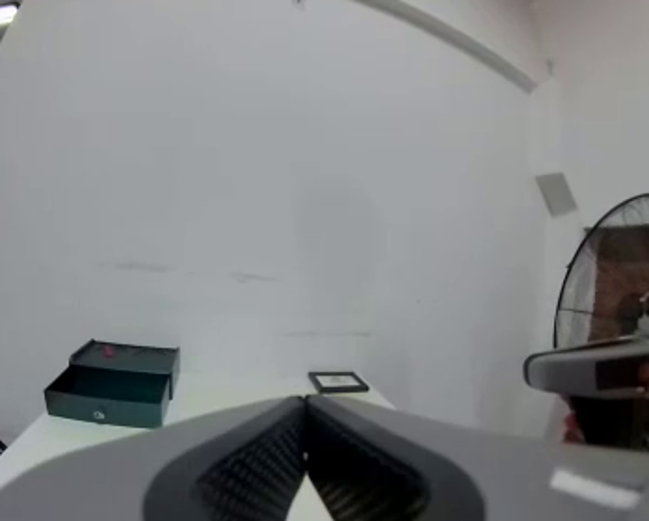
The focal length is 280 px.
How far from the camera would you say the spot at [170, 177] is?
64.5 cm

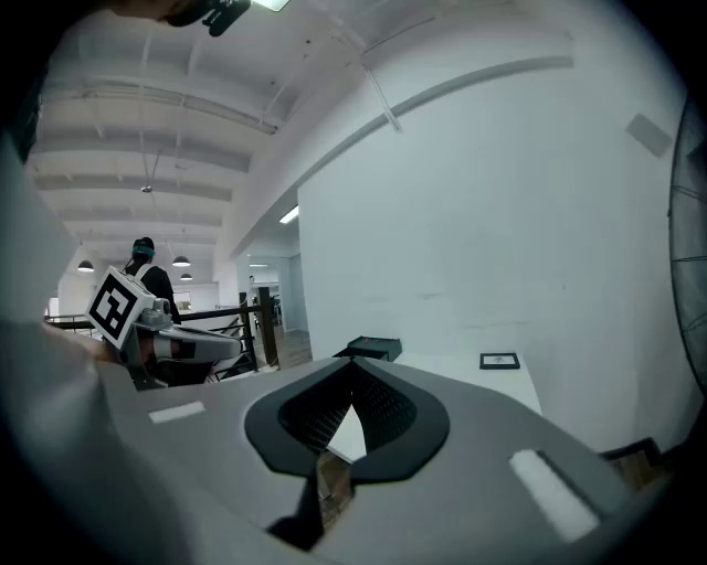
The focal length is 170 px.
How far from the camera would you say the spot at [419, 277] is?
73.4 cm

